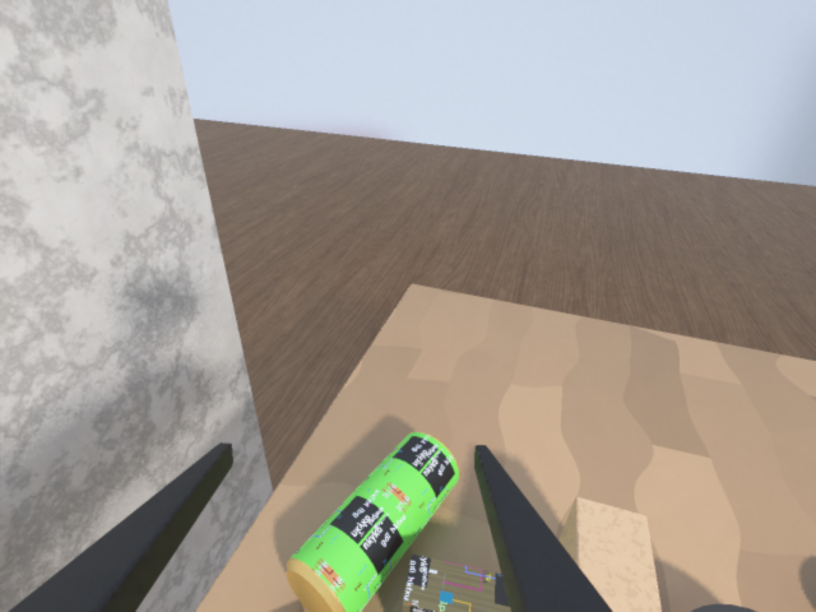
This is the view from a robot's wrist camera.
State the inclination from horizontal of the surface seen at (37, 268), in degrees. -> Around 90°.
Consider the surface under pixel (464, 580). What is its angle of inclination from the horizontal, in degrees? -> Around 0°.
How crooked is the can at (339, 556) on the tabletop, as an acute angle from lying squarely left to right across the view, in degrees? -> Around 54°.
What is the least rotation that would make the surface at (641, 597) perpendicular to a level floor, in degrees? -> Around 90°.
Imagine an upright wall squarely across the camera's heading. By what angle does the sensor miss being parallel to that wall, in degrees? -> Around 33°.
